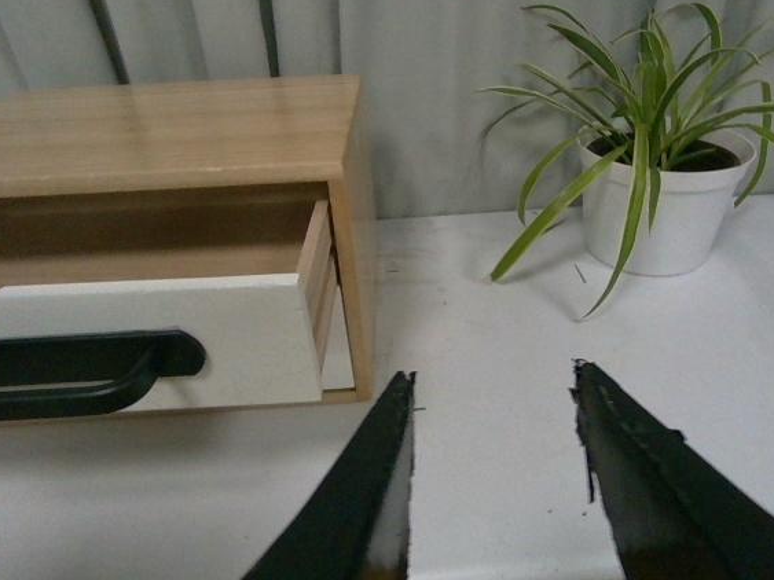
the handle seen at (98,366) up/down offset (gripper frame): 10.6 cm down
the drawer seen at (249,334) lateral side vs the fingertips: left
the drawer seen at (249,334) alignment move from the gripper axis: 9.2 cm left, then 9.2 cm down
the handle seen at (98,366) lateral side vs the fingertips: left
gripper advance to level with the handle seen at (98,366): 12.3 cm
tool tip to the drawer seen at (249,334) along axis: 12.9 cm
